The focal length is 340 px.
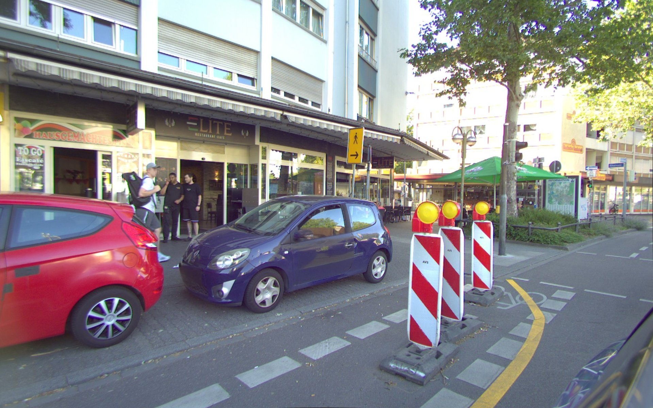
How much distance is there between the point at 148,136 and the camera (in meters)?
8.77

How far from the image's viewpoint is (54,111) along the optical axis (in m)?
7.47

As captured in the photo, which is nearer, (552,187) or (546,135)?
(552,187)

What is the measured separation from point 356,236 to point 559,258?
20.0 ft

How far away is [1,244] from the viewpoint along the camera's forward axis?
9.33 ft

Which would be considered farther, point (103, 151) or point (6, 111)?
point (103, 151)

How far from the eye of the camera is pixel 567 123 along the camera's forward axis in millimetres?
29126

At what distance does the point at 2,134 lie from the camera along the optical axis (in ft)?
22.6

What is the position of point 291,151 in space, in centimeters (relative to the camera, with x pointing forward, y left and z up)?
(1212, 108, 170)

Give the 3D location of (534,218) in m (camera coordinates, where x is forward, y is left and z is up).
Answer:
(12.05, -7.56, -0.64)

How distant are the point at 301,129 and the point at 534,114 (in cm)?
2704

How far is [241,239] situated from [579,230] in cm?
1264

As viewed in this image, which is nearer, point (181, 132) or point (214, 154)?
point (181, 132)

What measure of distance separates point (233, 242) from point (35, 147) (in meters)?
6.00

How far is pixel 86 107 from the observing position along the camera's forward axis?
7.88 metres

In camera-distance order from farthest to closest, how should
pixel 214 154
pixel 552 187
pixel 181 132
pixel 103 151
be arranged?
1. pixel 552 187
2. pixel 214 154
3. pixel 181 132
4. pixel 103 151

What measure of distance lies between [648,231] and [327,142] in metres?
14.6

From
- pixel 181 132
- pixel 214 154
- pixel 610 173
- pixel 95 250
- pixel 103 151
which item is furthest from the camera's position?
pixel 610 173

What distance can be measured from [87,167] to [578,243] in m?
17.5

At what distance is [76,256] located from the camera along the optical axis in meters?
3.13

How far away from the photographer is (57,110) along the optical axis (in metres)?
7.51

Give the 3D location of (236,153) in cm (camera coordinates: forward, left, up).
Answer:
(1121, 286, 150)

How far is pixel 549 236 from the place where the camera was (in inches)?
412
